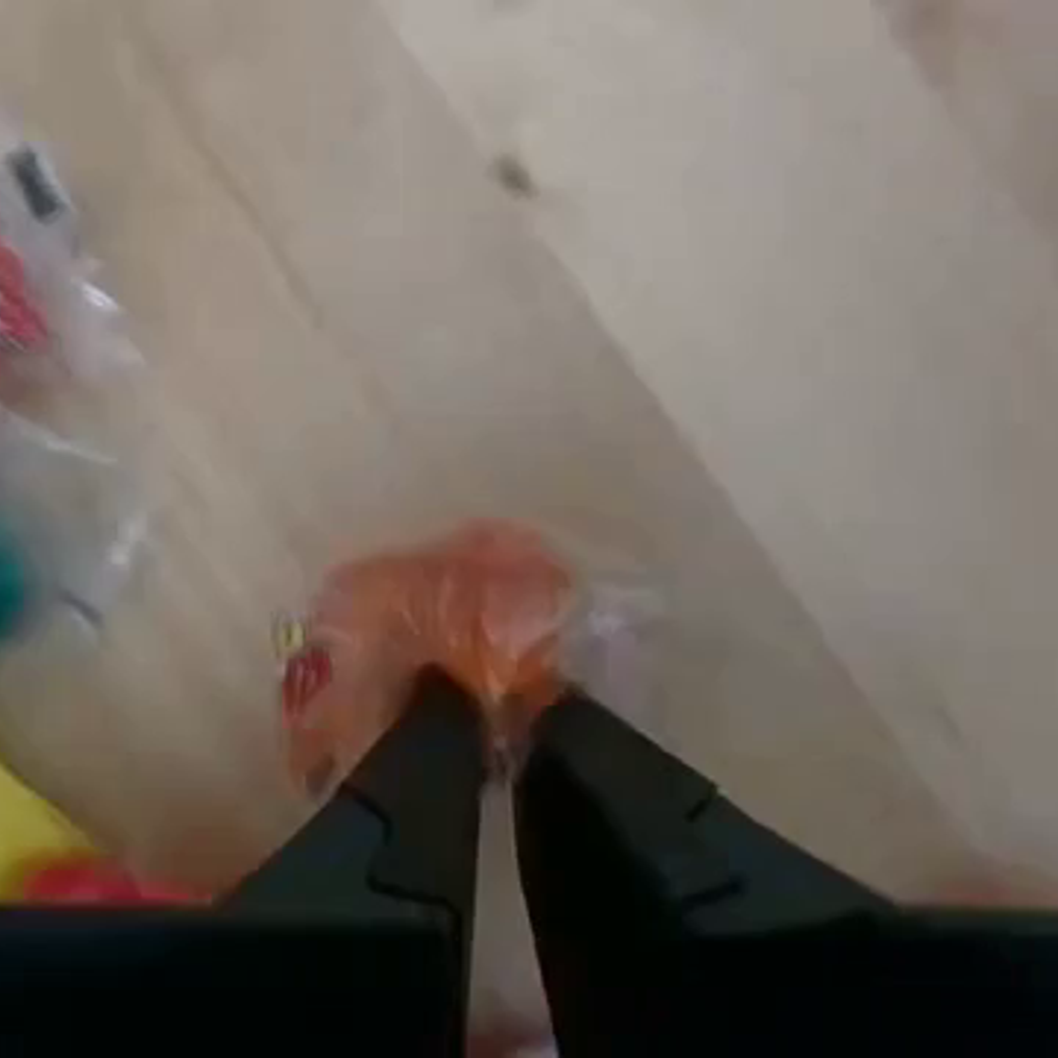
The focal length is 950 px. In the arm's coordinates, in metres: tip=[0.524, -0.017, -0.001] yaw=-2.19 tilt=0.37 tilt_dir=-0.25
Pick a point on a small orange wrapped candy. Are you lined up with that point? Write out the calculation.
Small orange wrapped candy: at (445, 615)
Going straight down, the gripper lands at: (497, 693)
Offset right in the picture ~ -0.005 m
Offset up in the picture ~ 0.010 m
Picture right, in the arm's axes = (cos(yaw), sin(yaw)) = (cos(-2.19), sin(-2.19)) = (-0.580, -0.814)
Picture up, in the arm's axes = (-sin(yaw), cos(yaw)) = (0.814, -0.580)
Move = offset right * picture right + offset up * picture up = -0.005 * (-0.580, -0.814) + 0.010 * (0.814, -0.580) = (0.011, -0.002) m
Goal = tip + move = (0.524, -0.017) + (0.011, -0.002) = (0.535, -0.019) m
Distance to move = sqrt(0.011**2 + (-0.002)**2) = 0.011 m
Lined up (within 0.02 m)? 0.011 < 0.02, so yes
